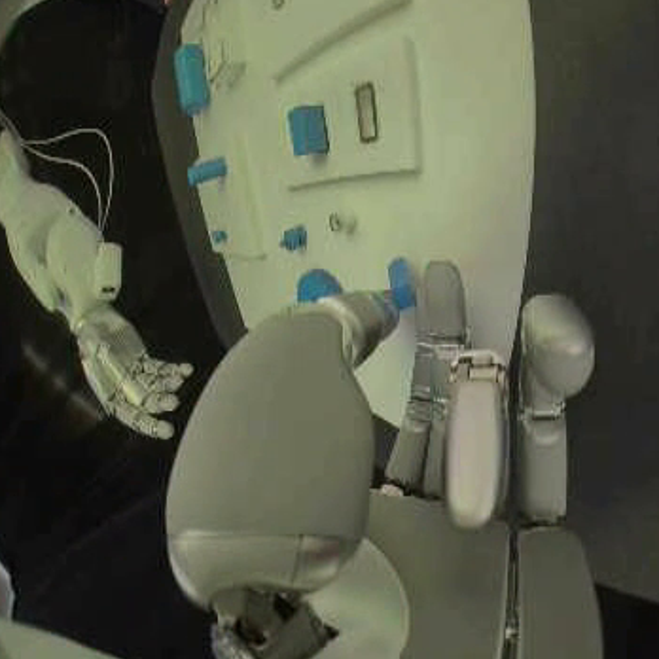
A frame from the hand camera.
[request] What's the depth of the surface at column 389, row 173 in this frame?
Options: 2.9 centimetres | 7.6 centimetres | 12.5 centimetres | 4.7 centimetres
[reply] 12.5 centimetres
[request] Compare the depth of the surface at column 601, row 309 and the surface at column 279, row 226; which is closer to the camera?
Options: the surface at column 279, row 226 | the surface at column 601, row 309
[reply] the surface at column 601, row 309
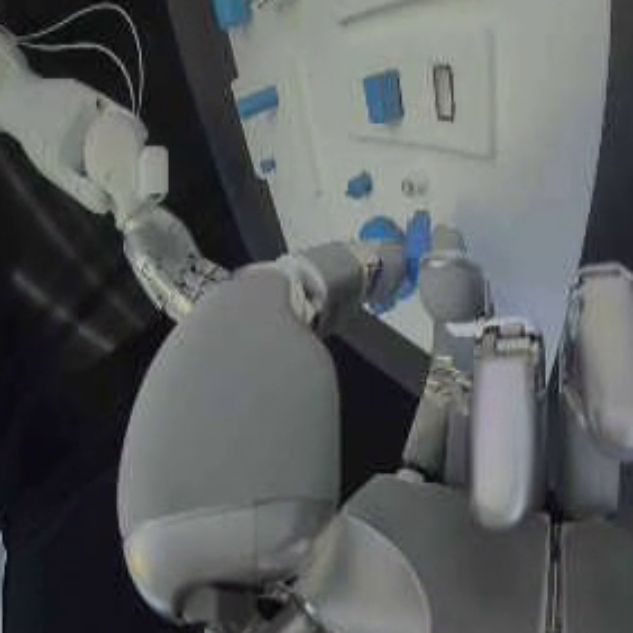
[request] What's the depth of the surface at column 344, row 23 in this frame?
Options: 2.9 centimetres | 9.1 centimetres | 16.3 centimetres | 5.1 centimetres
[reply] 16.3 centimetres
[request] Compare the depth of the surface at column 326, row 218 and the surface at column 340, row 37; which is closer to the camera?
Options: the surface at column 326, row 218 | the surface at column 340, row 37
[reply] the surface at column 340, row 37
